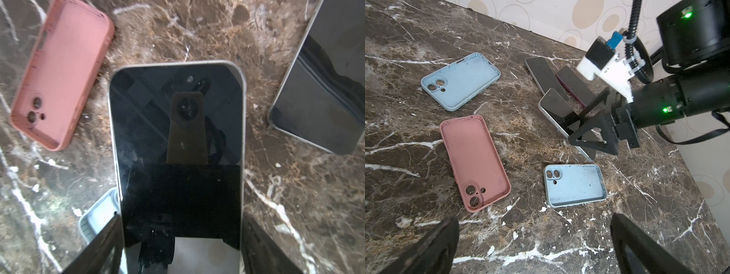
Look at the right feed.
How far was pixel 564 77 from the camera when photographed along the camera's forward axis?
1.506 feet

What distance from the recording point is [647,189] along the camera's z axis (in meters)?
0.439

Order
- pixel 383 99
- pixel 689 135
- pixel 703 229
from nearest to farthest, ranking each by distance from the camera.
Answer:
pixel 383 99 < pixel 703 229 < pixel 689 135

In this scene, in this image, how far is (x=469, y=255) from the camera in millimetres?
201

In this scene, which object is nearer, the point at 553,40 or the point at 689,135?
the point at 553,40

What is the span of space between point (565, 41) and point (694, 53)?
494 millimetres

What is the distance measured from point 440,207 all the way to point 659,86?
0.339 meters

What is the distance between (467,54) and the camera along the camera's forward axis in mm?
334

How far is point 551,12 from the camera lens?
1.623 ft

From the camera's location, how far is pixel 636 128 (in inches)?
9.31

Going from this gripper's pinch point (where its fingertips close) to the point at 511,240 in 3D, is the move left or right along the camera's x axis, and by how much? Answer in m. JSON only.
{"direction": "left", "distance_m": 0.048}

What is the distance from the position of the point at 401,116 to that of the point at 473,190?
0.520 feet

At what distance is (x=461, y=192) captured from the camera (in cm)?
21.7

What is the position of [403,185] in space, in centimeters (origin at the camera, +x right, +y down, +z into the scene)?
(-19.8, 6.2, 19.5)

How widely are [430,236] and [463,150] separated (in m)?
0.199

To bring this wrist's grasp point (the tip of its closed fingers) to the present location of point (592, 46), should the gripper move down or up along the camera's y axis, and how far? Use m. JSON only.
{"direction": "up", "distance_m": 0.163}

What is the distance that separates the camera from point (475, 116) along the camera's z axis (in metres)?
0.280

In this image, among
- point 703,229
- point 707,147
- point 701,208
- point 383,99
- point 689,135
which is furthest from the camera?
point 689,135

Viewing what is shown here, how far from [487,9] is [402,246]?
546mm

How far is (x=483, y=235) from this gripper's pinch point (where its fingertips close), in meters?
0.173

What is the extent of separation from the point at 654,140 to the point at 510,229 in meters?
0.554

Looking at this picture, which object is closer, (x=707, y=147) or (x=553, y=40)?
(x=553, y=40)

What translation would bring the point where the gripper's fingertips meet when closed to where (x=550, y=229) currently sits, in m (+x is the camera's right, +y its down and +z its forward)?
(0.012, 0.100, 0.175)

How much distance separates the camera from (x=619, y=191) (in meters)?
0.387

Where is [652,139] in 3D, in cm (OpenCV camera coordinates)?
(35.9, 0.7, 56.4)

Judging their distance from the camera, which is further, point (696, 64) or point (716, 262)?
point (716, 262)

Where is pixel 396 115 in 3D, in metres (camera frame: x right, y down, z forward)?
(-0.239, -0.031, 0.221)
